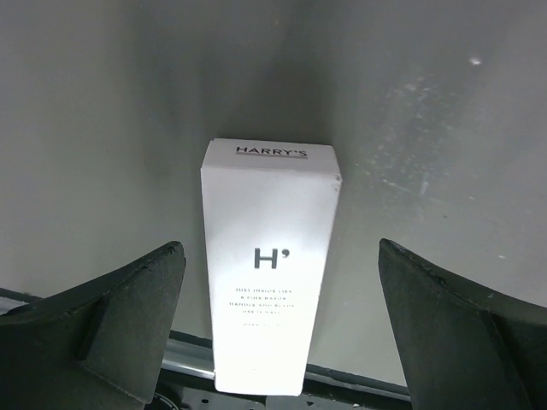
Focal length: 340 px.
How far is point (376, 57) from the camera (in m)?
0.14
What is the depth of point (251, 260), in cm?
15.5
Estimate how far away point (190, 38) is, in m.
0.14
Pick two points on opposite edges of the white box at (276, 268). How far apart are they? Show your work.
True size ≈ 5.5 cm
Edge pixels: (208, 265), (323, 271)
Size in the image = √((323 - 208)² + (271 - 265)²) = 115 px
